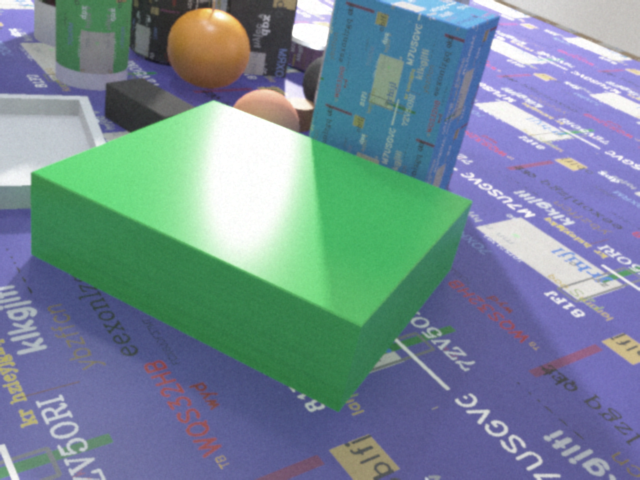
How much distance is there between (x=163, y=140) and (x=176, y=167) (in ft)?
0.125

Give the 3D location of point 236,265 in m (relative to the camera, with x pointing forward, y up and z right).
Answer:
(0.370, -0.013, -0.041)

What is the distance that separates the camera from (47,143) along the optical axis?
0.560m

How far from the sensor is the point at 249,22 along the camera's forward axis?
0.759 meters

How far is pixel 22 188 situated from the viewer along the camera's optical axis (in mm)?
475

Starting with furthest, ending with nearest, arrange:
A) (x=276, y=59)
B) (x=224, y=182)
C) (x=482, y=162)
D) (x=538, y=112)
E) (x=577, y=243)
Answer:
(x=538, y=112) > (x=276, y=59) > (x=482, y=162) > (x=577, y=243) > (x=224, y=182)

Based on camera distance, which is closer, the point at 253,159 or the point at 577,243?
the point at 253,159

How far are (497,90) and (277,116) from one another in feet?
1.391

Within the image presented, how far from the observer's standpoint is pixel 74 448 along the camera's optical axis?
1.065 ft

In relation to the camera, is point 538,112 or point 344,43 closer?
point 344,43

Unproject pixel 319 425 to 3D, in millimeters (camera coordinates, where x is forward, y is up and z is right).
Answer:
(364, -90, 0)

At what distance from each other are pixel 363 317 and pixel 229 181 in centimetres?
14.0

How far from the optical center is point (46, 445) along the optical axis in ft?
1.061

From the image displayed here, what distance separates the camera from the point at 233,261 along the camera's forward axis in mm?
373

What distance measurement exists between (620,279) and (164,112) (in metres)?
0.366

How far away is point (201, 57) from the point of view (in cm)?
68.4

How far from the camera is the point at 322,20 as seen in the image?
1040 mm
